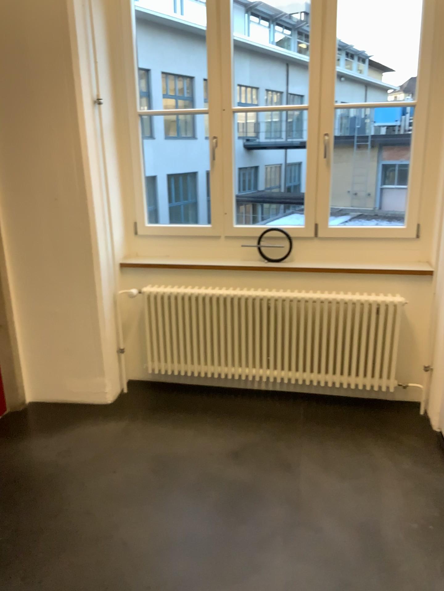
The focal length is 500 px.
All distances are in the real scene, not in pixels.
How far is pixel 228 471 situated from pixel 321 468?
48 centimetres

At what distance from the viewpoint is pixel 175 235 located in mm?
3414

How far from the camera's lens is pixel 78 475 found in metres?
2.54

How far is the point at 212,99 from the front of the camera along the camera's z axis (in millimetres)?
3039

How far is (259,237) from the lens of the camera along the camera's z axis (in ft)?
10.7

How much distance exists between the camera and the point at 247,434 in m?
2.89

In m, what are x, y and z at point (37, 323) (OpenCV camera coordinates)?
(-1.16, 0.22, 3.12)

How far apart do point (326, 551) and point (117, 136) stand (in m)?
2.61

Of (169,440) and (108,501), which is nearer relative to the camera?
(108,501)

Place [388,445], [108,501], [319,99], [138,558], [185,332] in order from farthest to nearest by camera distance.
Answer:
[185,332]
[319,99]
[388,445]
[108,501]
[138,558]

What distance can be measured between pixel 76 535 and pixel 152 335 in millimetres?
1385

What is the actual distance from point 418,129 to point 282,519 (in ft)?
7.65

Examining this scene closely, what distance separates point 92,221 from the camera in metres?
2.94

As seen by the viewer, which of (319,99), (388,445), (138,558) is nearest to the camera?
(138,558)

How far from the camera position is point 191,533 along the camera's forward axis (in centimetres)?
215

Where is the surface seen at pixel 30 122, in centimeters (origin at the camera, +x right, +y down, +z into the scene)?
(-107, -94, 278)

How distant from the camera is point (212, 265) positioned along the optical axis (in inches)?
128

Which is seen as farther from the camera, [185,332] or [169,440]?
[185,332]

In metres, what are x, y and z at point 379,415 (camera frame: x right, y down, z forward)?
(0.97, 0.78, 3.05)

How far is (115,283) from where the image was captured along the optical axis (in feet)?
11.1

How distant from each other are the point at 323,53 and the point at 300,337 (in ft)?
5.63

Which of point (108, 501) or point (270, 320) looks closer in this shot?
point (108, 501)

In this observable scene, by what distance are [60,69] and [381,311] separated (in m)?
2.29
